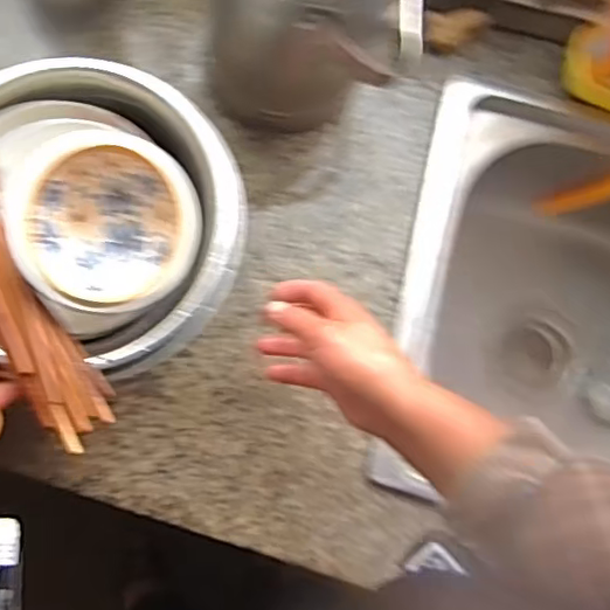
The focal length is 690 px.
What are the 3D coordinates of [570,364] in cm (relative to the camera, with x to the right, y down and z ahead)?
(29.3, 6.4, 91.2)

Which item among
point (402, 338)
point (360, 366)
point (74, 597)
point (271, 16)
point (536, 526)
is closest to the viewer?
point (536, 526)

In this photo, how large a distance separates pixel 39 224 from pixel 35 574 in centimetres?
93.3

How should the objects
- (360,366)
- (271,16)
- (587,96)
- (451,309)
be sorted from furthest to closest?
(451,309), (587,96), (271,16), (360,366)

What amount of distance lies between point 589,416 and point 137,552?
0.830 m

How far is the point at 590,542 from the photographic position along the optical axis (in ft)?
1.251

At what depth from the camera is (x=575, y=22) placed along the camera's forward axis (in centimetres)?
72.6

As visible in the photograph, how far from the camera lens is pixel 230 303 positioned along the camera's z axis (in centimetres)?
63.1

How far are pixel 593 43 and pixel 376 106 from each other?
0.193 metres

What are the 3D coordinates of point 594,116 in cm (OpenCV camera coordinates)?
(27.0, -18.9, 75.1)

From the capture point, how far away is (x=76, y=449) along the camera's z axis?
0.453 m

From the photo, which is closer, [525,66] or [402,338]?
[402,338]

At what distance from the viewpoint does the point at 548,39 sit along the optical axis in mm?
739

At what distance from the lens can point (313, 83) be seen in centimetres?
63.0

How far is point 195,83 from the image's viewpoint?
2.254 feet

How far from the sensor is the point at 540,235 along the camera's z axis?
0.935 meters

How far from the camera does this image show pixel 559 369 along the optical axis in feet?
2.988

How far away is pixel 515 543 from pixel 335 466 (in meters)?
0.236

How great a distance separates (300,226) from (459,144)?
6.90 inches

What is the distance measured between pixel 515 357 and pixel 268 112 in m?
0.445

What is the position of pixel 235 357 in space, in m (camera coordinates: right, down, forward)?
(-0.066, 0.045, 0.621)

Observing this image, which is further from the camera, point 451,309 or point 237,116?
point 451,309

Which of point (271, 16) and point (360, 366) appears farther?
point (271, 16)
